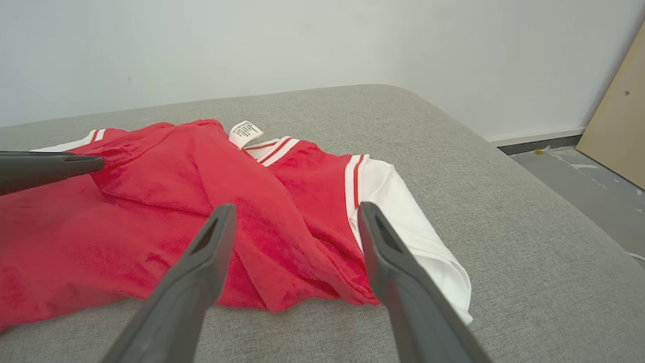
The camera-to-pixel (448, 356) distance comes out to 60 millimeters.
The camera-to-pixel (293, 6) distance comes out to 618 millimeters.
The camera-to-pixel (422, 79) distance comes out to 777 millimeters.
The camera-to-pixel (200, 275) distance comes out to 78 millimeters.
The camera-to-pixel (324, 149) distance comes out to 334 millimeters.
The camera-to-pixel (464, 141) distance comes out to 383 millimeters.
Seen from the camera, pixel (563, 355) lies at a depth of 175 millimeters.
